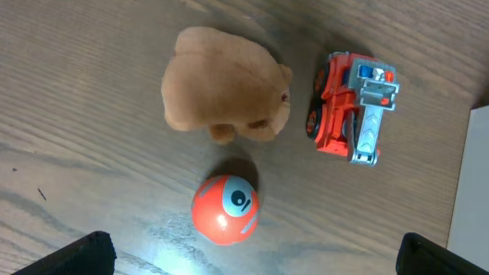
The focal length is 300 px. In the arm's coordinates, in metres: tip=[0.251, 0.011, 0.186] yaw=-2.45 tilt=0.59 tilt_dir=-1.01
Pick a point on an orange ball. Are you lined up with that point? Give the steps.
Orange ball: pixel (226, 209)
Where the gripper would land: (232, 207)
Error right in the image ≈ -0.005 m
Error up in the image ≈ -0.002 m
Image right, in the arm's axes = (cos(yaw), sin(yaw)) = (cos(-2.45), sin(-2.45)) = (-0.770, -0.638)
Image up, in the arm's axes = (-sin(yaw), cos(yaw)) = (0.638, -0.770)
Move = error right · image right + error up · image up = -0.005 · (-0.770, -0.638) + (-0.002) · (0.638, -0.770) = (0.003, 0.005) m
Target = tip + move = (0.251, 0.011) + (0.003, 0.005) = (0.254, 0.016) m
Length of the move = √(0.003² + 0.005²) = 0.006 m
Lined up (within 0.02 m)? 0.006 < 0.02, so yes
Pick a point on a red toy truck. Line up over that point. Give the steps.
Red toy truck: pixel (351, 105)
Where the gripper would land: (232, 207)
Error right in the image ≈ 0.092 m
Error up in the image ≈ 0.082 m
Image right, in the arm's axes = (cos(yaw), sin(yaw)) = (cos(-2.45), sin(-2.45)) = (-0.770, -0.638)
Image up, in the arm's axes = (-sin(yaw), cos(yaw)) = (0.638, -0.770)
Move = error right · image right + error up · image up = 0.092 · (-0.770, -0.638) + 0.082 · (0.638, -0.770) = (-0.019, -0.122) m
Target = tip + move = (0.251, 0.011) + (-0.019, -0.122) = (0.232, -0.111) m
Length of the move = √((-0.019)² + (-0.122)²) = 0.123 m
Lined up already (within 0.02 m)? 0.123 ≥ 0.02, so no
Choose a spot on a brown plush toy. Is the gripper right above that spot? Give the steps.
Brown plush toy: pixel (221, 92)
Where the gripper would land: (232, 207)
Error right in the image ≈ -0.011 m
Error up in the image ≈ 0.083 m
Image right, in the arm's axes = (cos(yaw), sin(yaw)) = (cos(-2.45), sin(-2.45)) = (-0.770, -0.638)
Image up, in the arm's axes = (-sin(yaw), cos(yaw)) = (0.638, -0.770)
Move = error right · image right + error up · image up = -0.011 · (-0.770, -0.638) + 0.083 · (0.638, -0.770) = (0.061, -0.057) m
Target = tip + move = (0.251, 0.011) + (0.061, -0.057) = (0.312, -0.046) m
Length of the move = √(0.061² + (-0.057)²) = 0.083 m
Lined up (within 0.02 m)? 0.083 ≥ 0.02, so no
